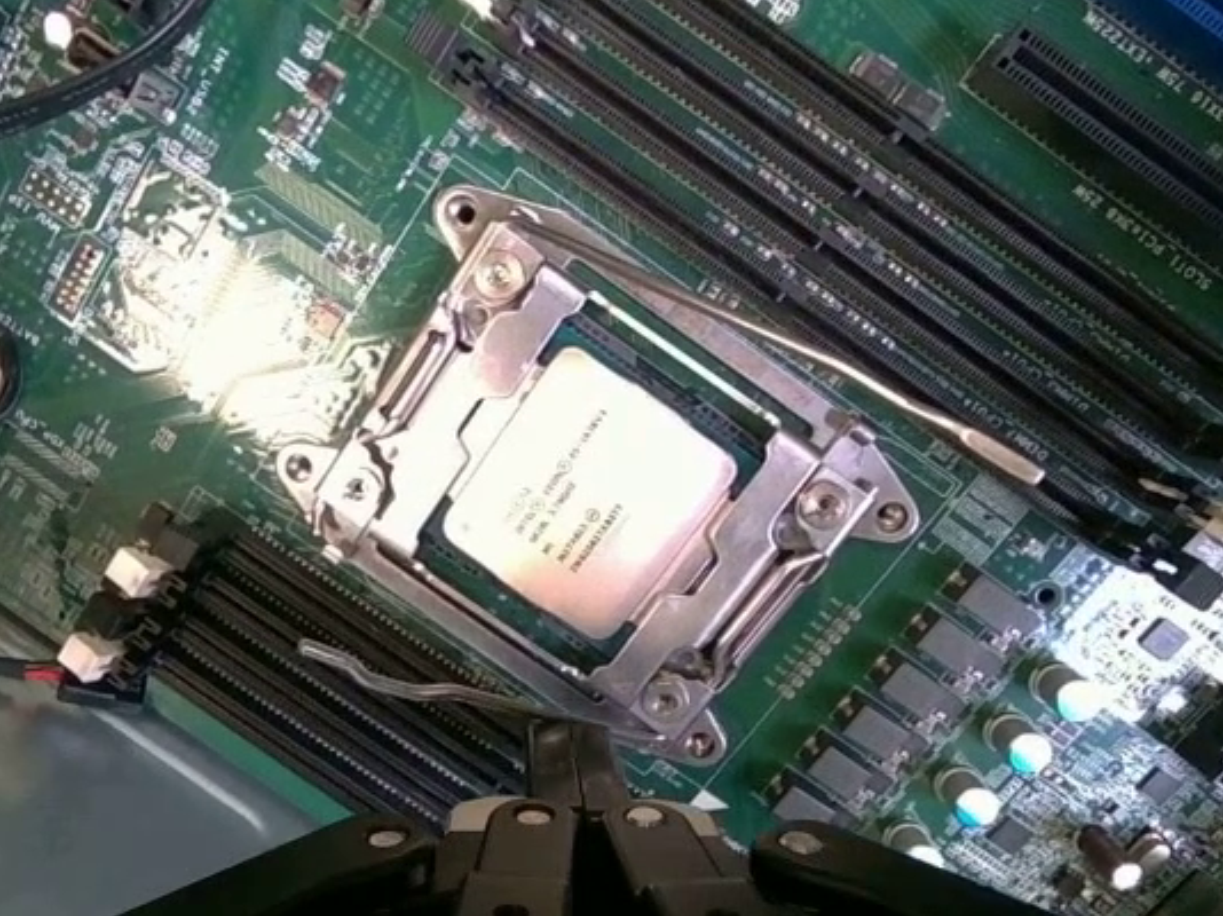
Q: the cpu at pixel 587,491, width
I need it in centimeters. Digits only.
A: 3.7
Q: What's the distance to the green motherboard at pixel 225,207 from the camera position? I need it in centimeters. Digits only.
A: 16.3
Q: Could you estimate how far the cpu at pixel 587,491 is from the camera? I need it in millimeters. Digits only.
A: 158
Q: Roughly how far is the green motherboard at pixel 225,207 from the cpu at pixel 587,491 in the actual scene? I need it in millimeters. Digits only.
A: 83
